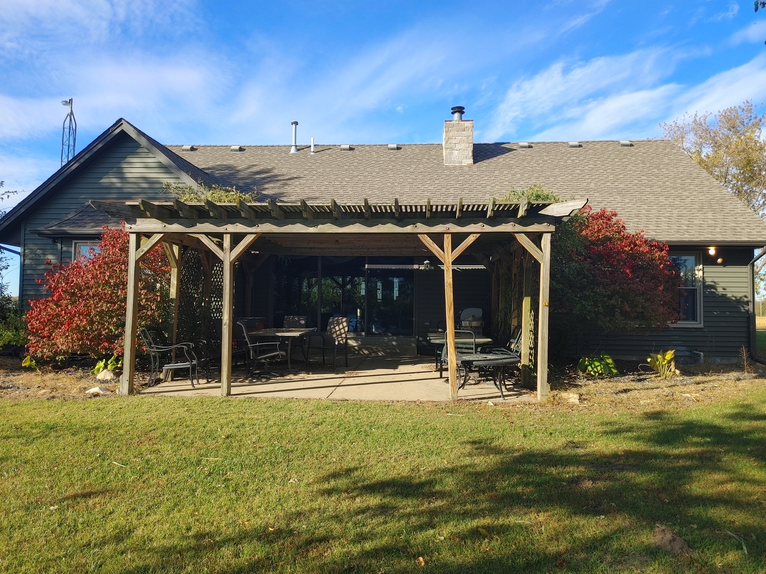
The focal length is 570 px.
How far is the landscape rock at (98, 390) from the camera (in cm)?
841.0
